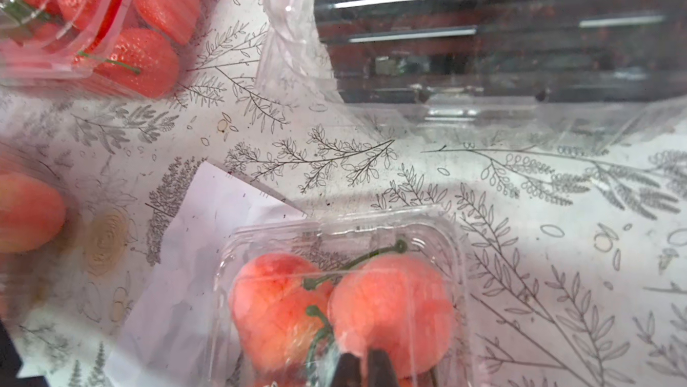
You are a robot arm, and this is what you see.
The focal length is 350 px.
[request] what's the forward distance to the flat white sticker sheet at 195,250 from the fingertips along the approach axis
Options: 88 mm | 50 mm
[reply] 88 mm
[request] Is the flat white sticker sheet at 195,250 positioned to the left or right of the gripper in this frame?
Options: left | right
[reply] left
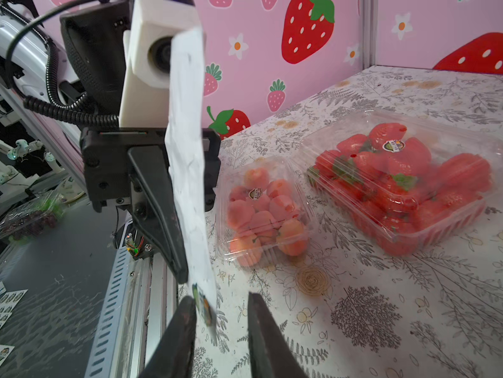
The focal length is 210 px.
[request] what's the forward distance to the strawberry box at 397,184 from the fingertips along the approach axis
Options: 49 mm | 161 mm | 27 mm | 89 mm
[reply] 161 mm
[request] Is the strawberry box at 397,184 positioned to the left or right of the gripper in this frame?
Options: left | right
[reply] right
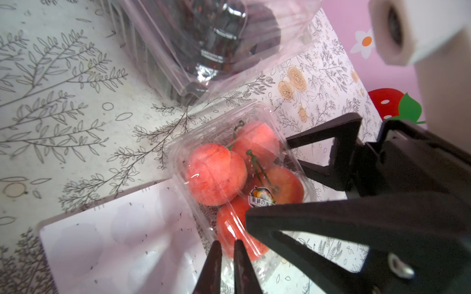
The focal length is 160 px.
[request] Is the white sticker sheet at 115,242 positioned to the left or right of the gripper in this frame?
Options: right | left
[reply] left
